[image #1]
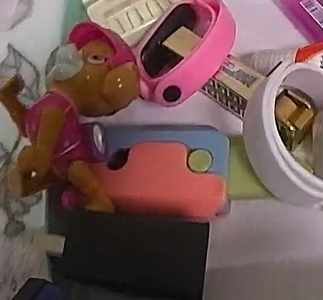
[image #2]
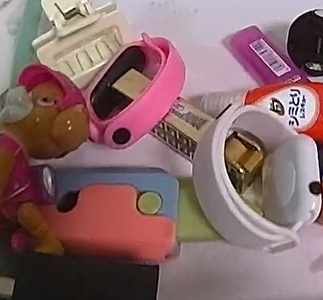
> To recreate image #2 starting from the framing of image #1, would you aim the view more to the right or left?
right
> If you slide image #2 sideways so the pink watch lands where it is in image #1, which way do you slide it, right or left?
right
